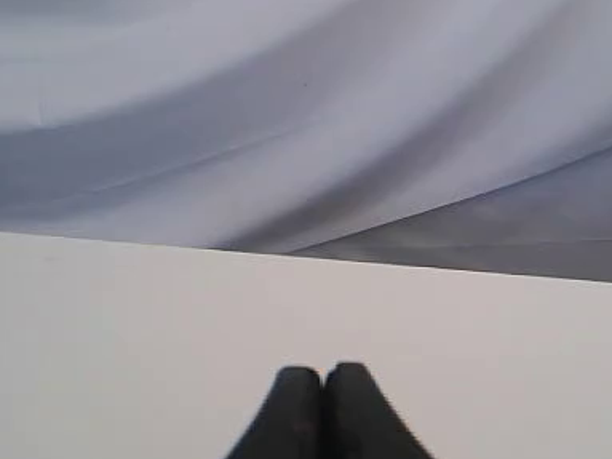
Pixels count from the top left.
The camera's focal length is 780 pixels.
Prompt: is the spot at 53,223 closer than 700 mm to the camera
Response: No.

Prompt: How far away does the spot at 149,117 sit from the point where this was shot?
Response: Roughly 1118 mm.

Prompt: What is the distance between the camera and the spot at 564,175?
Response: That's 1206 mm.

